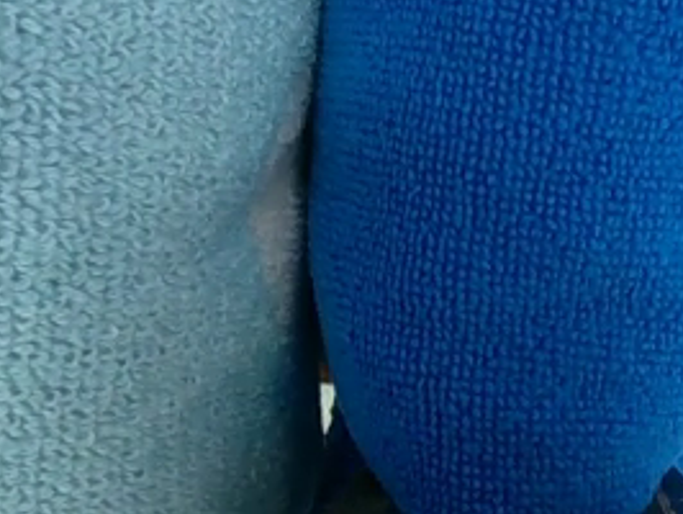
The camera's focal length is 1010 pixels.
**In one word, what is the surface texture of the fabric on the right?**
Looped

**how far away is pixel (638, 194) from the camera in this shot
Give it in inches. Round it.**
roughly 4 inches

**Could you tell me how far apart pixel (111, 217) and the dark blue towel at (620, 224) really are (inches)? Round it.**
roughly 2 inches

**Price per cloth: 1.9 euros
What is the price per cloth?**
The price per cloth is 1.9 euros.

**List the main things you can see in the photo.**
A pale blue-green looped fabric and a deep blue looped fabric, side by side.

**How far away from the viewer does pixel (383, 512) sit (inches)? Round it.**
roughly 4 inches

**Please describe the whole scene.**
Two pieces of looped, towel-like fabric fill the view in close-up, a pale blue-green one on the left and a vivid blue one on the right. They press together along a dark vertical gap, and the left one has a faint pinkish patch near that gap. A small bright spot and some dark areas show at the bottom between and beside them.

